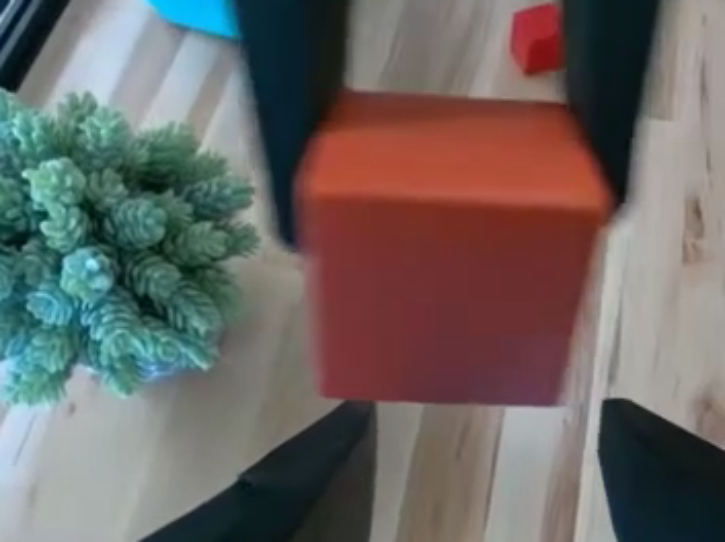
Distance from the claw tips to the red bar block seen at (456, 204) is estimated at 52mm.
